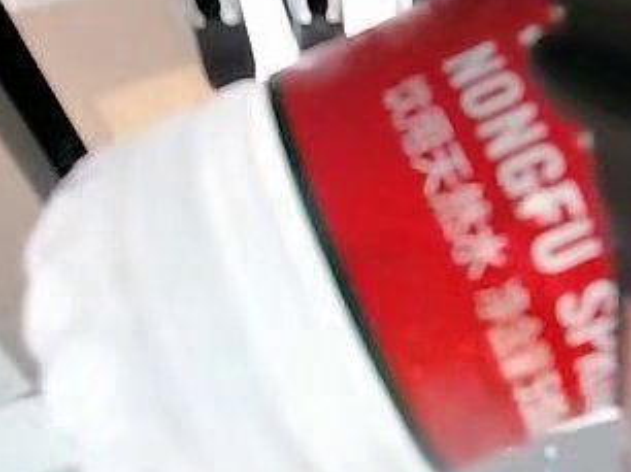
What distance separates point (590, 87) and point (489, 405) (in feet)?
0.147

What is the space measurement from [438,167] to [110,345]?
49 millimetres

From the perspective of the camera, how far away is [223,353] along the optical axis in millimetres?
84

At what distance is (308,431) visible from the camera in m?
0.084

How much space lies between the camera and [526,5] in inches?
3.22

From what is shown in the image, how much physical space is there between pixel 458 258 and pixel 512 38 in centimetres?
2.9

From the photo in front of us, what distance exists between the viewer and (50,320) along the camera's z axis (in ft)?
0.297

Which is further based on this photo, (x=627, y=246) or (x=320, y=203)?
(x=320, y=203)

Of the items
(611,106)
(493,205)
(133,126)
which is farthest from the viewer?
(133,126)

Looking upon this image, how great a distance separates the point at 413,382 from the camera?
0.081 meters

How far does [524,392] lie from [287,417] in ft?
0.104

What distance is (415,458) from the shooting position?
85 millimetres

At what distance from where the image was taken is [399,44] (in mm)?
87

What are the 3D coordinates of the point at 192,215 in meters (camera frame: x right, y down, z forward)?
(-0.016, -0.003, 0.087)

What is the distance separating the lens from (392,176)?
81 mm

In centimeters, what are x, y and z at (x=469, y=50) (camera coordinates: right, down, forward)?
(2.0, -2.4, 8.2)

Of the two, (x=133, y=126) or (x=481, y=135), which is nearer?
(x=481, y=135)

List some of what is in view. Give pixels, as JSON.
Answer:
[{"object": "label", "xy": [442, 254]}]
